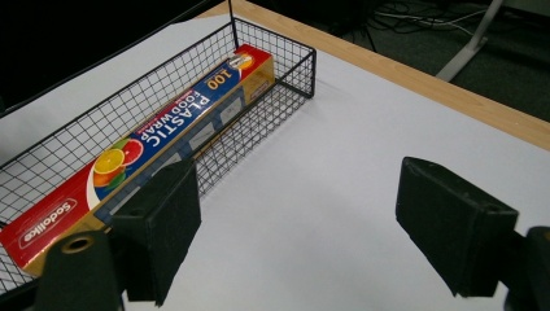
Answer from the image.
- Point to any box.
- (149, 149)
